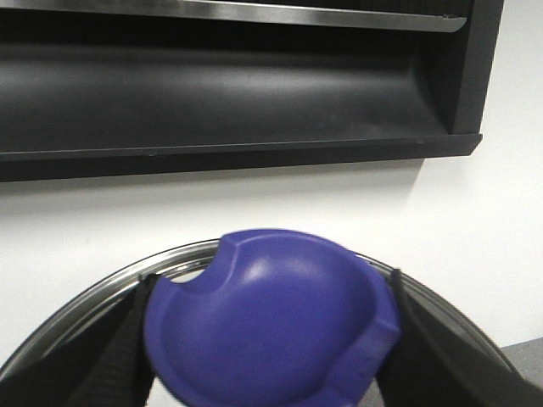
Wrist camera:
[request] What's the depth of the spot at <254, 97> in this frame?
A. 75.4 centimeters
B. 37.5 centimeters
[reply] B
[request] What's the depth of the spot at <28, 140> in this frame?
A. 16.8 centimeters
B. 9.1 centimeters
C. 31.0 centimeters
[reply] C
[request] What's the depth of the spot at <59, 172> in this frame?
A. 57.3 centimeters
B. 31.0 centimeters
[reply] B
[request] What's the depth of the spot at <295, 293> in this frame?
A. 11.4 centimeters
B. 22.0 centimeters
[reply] A
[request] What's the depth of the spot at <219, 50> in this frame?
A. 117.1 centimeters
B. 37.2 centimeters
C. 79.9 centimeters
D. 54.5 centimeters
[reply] B
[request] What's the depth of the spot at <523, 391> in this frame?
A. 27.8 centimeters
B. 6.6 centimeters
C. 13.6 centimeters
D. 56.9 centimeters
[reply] B
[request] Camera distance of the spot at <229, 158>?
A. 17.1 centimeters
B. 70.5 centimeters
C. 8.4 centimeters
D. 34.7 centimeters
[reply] D
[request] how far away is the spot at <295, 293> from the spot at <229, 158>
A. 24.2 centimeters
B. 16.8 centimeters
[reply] A
